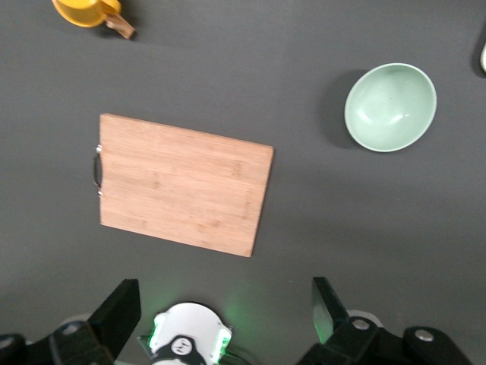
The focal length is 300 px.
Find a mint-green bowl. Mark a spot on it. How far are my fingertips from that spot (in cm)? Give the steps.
Where the fingertips would meet: pixel (226, 297), depth ≈ 16.4 cm
Mint-green bowl: pixel (390, 106), depth ≈ 49.6 cm
Ahead = object depth − fingertip depth = 49.6 − 16.4 = 33.2 cm
Right of the fingertips ≈ 25.7 cm
Down from the fingertips ≈ -19.6 cm
Distance = √(ahead² + right² + down²) = √(33.2² + 25.7² + (-19.6)²) = 46.3 cm
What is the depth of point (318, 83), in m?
0.504
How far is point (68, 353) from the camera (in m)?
0.089
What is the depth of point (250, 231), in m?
0.600
